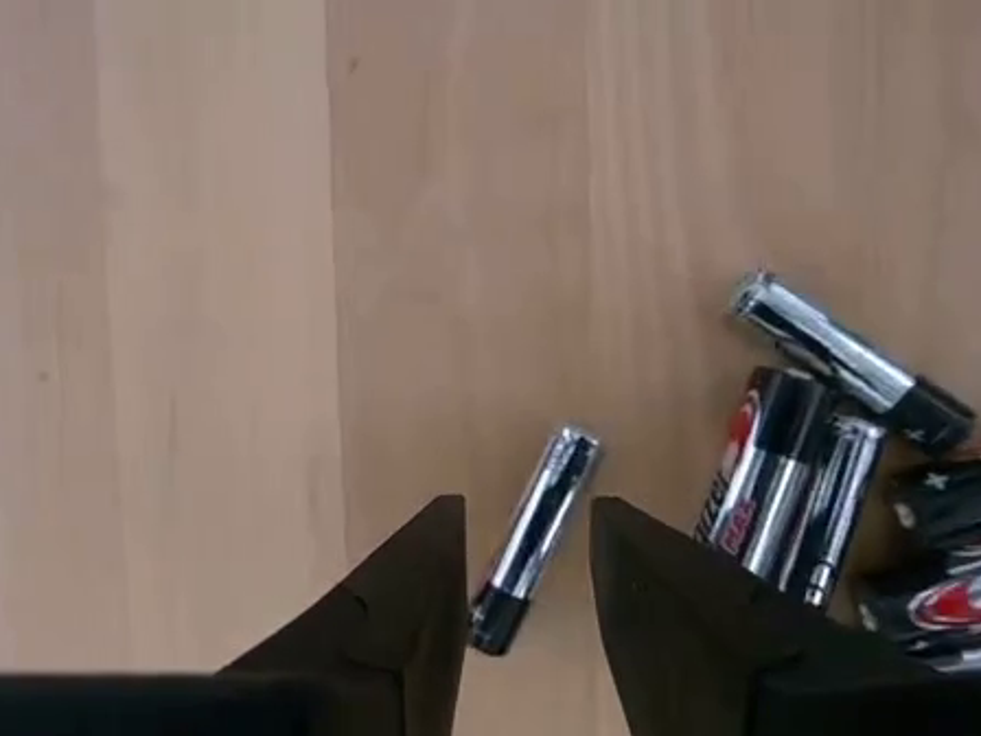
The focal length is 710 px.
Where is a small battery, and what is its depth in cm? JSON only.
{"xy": [918, 408], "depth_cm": 11.3}
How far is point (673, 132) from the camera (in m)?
0.123
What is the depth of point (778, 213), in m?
0.122
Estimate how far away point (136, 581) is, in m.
0.143
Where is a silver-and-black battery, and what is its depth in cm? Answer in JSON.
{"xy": [855, 441], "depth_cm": 11.5}
